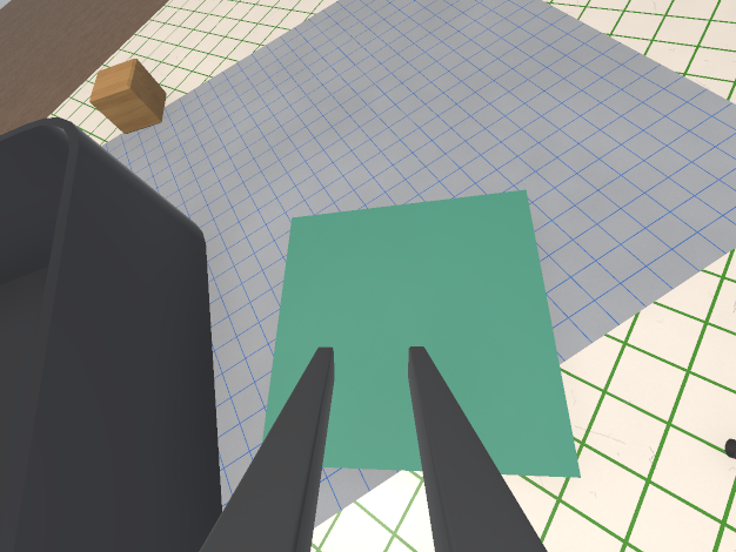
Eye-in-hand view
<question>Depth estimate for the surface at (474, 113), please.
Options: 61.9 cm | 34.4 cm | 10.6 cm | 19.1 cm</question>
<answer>19.1 cm</answer>
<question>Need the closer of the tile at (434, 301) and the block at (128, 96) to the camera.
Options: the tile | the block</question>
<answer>the tile</answer>
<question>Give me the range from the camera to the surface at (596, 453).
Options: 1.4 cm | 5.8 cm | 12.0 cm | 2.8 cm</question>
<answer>12.0 cm</answer>
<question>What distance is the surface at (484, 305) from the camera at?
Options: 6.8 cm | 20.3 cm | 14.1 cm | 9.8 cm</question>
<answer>14.1 cm</answer>
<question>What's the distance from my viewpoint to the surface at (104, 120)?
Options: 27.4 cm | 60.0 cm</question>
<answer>27.4 cm</answer>
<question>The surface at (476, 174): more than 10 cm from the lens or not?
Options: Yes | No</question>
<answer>Yes</answer>
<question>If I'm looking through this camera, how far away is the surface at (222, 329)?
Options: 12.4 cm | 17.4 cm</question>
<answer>17.4 cm</answer>
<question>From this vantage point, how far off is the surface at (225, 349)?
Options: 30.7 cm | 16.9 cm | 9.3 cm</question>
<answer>16.9 cm</answer>
